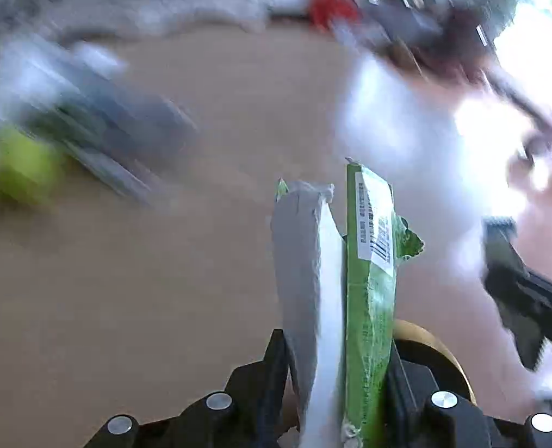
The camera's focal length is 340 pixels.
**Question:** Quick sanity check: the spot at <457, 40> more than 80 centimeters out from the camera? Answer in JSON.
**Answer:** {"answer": true}

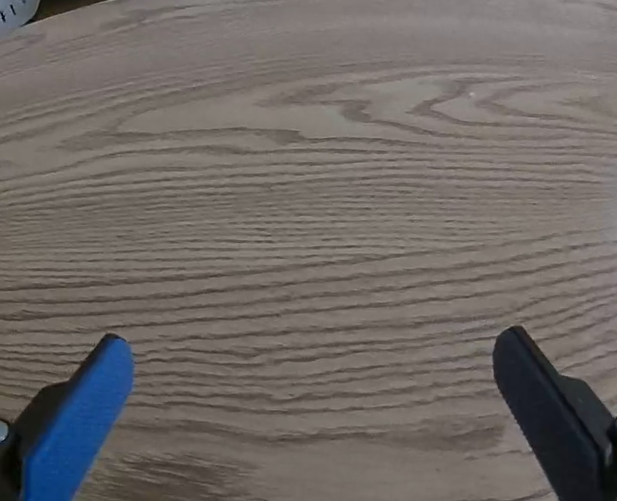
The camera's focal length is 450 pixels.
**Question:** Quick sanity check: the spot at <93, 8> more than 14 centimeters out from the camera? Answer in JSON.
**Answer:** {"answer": true}

